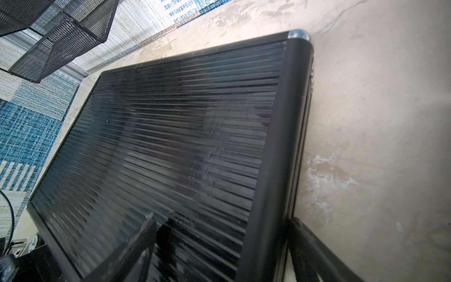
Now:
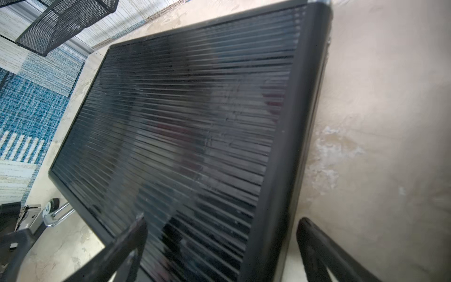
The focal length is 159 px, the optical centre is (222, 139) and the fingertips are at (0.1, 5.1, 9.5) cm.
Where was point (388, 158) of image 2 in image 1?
[381, 189]
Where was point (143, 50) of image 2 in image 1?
[134, 76]
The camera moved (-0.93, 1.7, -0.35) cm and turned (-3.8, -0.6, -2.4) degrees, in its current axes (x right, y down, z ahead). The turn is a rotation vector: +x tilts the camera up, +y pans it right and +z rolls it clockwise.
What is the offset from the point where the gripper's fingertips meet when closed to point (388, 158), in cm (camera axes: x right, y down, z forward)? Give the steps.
In image 1: (381, 189)
Lens distortion: small, but non-square pixels can throw off triangulation
Depth by eye ≈ 11.3 cm
Right of the camera = (x - centre x) * depth / focal length = (388 - 222) * 11.3 / 159 = 11.8 cm
Down from the camera = (y - centre y) * depth / focal length = (158 - 139) * 11.3 / 159 = 1.4 cm
From the fingertips = (right, down, depth) - fingertips = (11.8, 1.4, 11.3) - (0.1, 5.1, 9.5) = (11.7, -3.7, 1.8) cm
Between the fingers? no
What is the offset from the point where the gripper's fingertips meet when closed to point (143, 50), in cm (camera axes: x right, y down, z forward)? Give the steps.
In image 1: (134, 76)
Lens distortion: small, but non-square pixels can throw off triangulation
Depth by eye ≈ 21.0 cm
Right of the camera ≈ -10.5 cm
Down from the camera ≈ -11.0 cm
From the fingertips = (right, down, depth) - fingertips = (-10.5, -11.0, 21.0) - (0.1, 5.1, 9.5) = (-10.6, -16.1, 11.5) cm
Between the fingers? no
